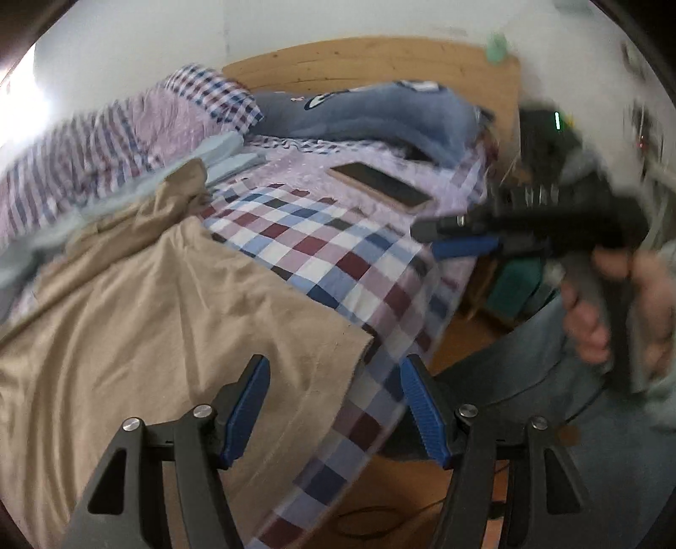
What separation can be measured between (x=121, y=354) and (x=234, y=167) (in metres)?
0.431

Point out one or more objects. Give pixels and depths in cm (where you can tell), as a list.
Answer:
- blue plush pillow (380, 114): 49.6 cm
- bed (338, 262): 22.4 cm
- wooden headboard (380, 63)

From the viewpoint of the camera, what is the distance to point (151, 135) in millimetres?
596

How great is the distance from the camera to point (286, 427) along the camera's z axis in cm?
14.5

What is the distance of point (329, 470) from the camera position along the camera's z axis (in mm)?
149

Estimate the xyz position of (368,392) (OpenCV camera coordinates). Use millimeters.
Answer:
(26, 74, 181)

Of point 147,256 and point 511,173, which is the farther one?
point 511,173

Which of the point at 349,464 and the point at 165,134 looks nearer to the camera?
the point at 349,464

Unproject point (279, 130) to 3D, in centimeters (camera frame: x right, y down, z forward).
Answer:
(-18.2, -55.5, 75.2)

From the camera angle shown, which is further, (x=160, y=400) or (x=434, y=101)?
(x=434, y=101)

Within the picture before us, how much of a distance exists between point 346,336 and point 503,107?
2.759ft

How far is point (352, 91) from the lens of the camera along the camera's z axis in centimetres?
57.6

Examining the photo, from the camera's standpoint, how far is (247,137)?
31.08 inches

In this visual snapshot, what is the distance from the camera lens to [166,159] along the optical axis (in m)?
0.574

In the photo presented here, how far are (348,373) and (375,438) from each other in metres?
0.069

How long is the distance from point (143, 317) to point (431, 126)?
574 millimetres

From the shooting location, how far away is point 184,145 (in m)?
0.607

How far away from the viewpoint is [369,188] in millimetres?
345
